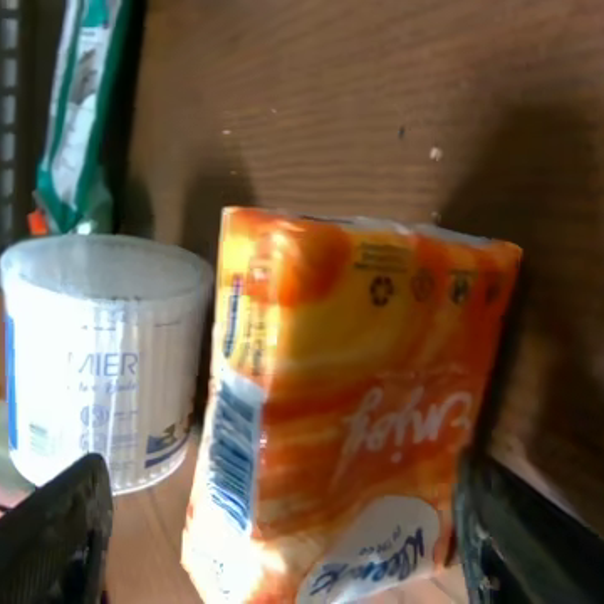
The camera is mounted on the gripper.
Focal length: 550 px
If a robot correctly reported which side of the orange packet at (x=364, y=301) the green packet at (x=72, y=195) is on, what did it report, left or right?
Left

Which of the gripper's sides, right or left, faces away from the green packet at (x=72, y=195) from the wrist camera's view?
Right

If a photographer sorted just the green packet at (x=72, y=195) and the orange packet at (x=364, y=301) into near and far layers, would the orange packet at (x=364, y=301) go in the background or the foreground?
The foreground

